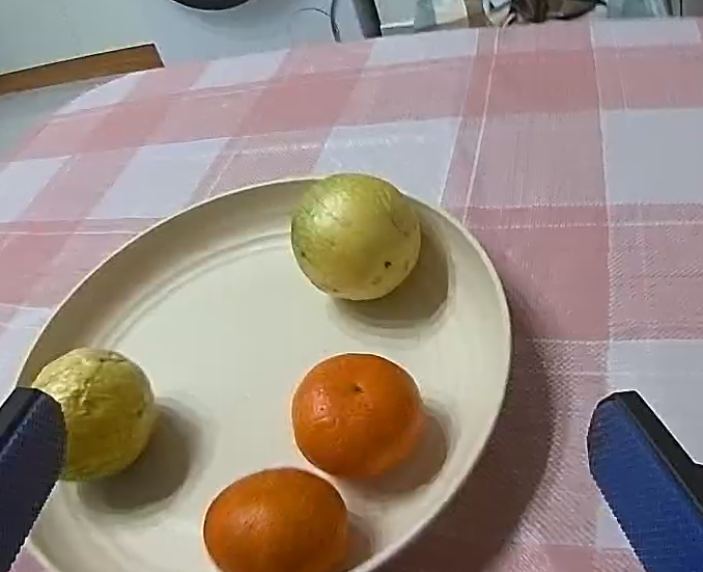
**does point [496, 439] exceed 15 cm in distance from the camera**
yes

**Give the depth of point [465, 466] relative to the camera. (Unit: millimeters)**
165 mm

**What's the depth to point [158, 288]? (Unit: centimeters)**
28.2 cm

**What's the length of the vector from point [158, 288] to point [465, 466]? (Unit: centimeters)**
17.3 cm

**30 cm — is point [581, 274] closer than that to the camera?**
yes

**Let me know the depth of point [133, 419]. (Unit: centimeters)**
20.3 cm

